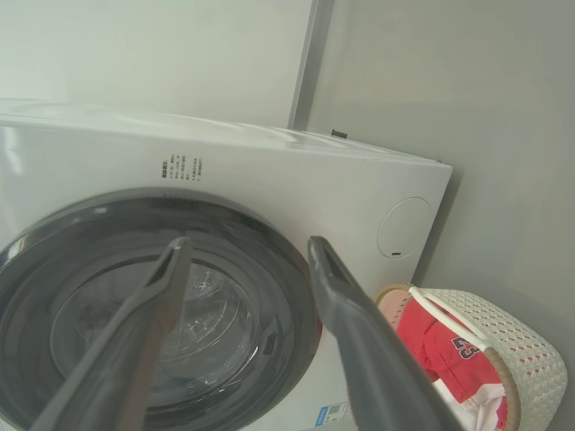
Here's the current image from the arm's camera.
Where along the depth axis is the basket at pixel (529, 352), counting from the camera (mm)? Number only.
343

Where along the depth axis is the point at (557, 301), counting from the camera (mm)? Number only.
387

Where along the depth axis is the point at (550, 90), counting from the camera (mm)? Number only.
418

Where along the depth axis is the point at (48, 52), counting from the camera (mm)? Number only.
716

